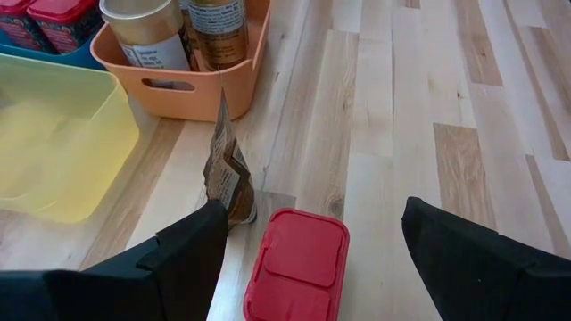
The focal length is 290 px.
Operator: In the wrist-mounted camera's picture, how far above or below the tool's aim does the red tin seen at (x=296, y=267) appear? Roughly is fine. Answer in a sentence.
Robot: I'd say 0.05 m down.
Operator: After a 0.06 m push forward along its pointing axis, is the end effector still shy of the dark brown packet?
Robot: yes
Operator: Which way should the end effector shift to line up with the dark brown packet, left or right? Tell me briefly.
Robot: Left, I think.
Operator: Tool tip moves 0.013 m along its heading. Still short of the red tin afterwards?
Robot: yes
